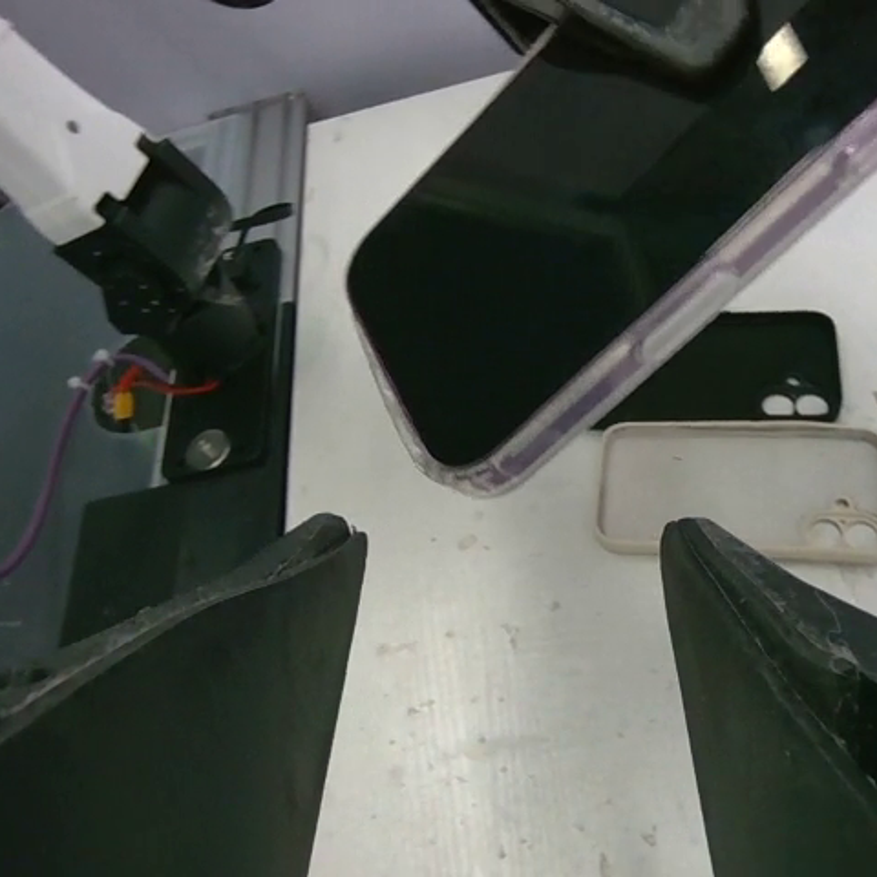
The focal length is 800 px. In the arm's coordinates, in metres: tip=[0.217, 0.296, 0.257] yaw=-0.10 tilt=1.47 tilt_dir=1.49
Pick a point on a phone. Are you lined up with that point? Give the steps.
Phone: pixel (629, 183)
Going straight down, the gripper lands at: (508, 534)
Offset right in the image ≈ 0.030 m
Offset up in the image ≈ 0.045 m
Image right, in the arm's axes = (cos(yaw), sin(yaw)) = (cos(-0.10), sin(-0.10)) = (0.995, -0.100)
Image up, in the arm's axes = (-sin(yaw), cos(yaw)) = (0.100, 0.995)
Move = offset right · image right + offset up · image up = 0.030 · (0.995, -0.100) + 0.045 · (0.100, 0.995) = (0.034, 0.042) m
Target = tip + move = (0.217, 0.296) + (0.034, 0.042) = (0.251, 0.338) m
Length of the move = √(0.034² + 0.042²) = 0.054 m
Lined up (within 0.02 m)? 0.054 ≥ 0.02, so no
